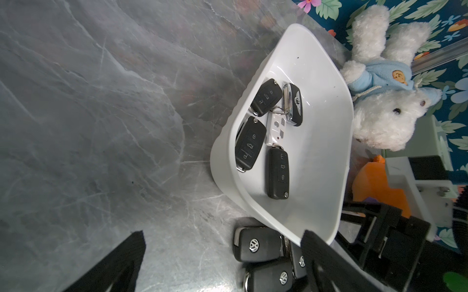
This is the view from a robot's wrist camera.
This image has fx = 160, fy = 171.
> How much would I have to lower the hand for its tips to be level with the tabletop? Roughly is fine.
around 0.08m
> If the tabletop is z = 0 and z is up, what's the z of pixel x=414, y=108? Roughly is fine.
around 0.10m
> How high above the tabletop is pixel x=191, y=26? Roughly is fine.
around 0.00m
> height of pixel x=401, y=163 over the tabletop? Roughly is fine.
around 0.11m
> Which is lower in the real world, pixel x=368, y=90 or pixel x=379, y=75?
pixel x=368, y=90
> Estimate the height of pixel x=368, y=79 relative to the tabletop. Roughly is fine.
around 0.05m
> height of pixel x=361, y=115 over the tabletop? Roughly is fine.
around 0.03m
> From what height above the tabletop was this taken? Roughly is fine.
around 0.17m
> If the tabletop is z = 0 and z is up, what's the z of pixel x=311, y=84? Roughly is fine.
around 0.03m
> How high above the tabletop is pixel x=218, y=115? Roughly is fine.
around 0.00m
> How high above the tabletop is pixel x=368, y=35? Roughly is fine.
around 0.06m
